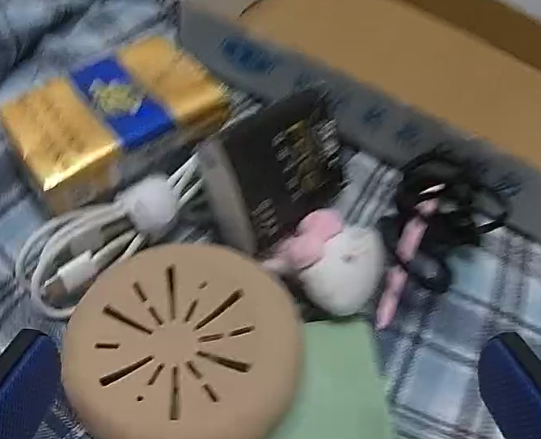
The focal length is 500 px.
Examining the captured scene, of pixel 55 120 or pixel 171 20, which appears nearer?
pixel 55 120

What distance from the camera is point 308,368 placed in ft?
0.552

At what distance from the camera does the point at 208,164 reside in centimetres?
17.9

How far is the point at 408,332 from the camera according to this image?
19.4 cm

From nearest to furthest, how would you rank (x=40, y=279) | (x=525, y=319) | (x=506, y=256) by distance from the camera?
(x=40, y=279) → (x=525, y=319) → (x=506, y=256)

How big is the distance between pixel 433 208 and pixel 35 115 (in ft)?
0.565

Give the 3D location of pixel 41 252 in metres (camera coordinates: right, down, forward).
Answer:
(-0.091, 0.014, 0.184)

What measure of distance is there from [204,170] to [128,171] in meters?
0.031

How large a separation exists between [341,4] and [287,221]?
0.224 m

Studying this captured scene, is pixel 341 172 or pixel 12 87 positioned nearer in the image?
pixel 341 172

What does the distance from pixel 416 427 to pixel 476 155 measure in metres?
0.124

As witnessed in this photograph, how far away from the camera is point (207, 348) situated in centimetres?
15.0

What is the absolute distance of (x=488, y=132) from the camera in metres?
0.278

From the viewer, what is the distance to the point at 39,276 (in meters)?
0.168

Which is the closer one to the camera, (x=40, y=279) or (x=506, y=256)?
(x=40, y=279)

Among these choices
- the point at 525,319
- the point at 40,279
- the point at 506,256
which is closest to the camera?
the point at 40,279

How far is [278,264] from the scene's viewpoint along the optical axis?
0.188 metres

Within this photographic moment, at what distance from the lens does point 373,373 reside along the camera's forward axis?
0.554 ft

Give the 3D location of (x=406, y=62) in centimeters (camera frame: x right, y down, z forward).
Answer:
(9.0, -10.3, 30.8)

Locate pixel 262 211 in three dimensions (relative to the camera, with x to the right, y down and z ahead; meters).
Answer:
(-0.003, -0.003, 0.183)

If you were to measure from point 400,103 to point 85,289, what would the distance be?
157mm

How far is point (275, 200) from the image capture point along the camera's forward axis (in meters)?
0.187

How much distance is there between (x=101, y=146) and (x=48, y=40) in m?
0.145
